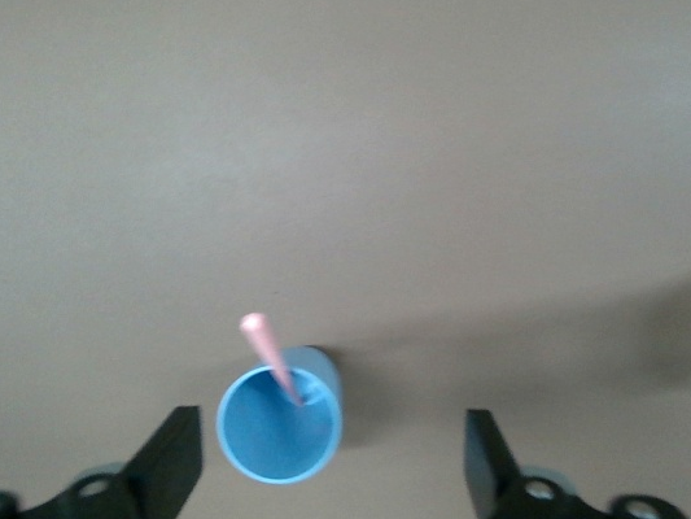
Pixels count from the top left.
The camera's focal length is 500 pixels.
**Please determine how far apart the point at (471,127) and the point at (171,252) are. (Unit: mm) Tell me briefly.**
Taking depth into account, the point at (471,127) and the point at (171,252) are 273 millimeters apart.

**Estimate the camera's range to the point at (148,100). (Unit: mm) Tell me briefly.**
The depth of the point at (148,100) is 427 millimeters.

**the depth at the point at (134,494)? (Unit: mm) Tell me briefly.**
The point at (134,494) appears at a camera distance of 117 millimeters.

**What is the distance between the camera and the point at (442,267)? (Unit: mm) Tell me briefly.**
The point at (442,267) has a depth from the camera of 417 millimeters.

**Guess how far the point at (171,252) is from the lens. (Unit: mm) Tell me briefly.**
In camera coordinates, the point at (171,252) has a depth of 434 millimeters.

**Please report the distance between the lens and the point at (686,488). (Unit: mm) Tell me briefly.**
The point at (686,488) sits 413 millimeters from the camera.

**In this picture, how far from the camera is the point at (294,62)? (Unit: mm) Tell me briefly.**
The range from the camera to the point at (294,62) is 415 millimeters.

